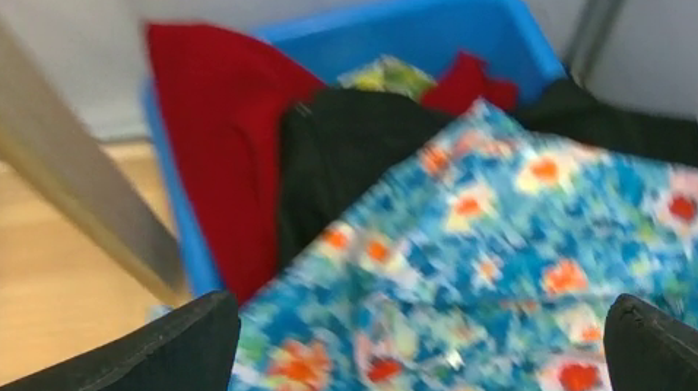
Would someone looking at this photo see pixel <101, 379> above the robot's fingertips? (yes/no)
No.
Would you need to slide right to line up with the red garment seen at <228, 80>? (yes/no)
no
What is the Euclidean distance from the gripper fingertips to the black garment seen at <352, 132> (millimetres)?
278 millimetres.
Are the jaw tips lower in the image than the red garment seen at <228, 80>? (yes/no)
Yes.
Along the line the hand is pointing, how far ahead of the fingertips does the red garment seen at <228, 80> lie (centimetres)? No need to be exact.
Looks like 28 centimetres.
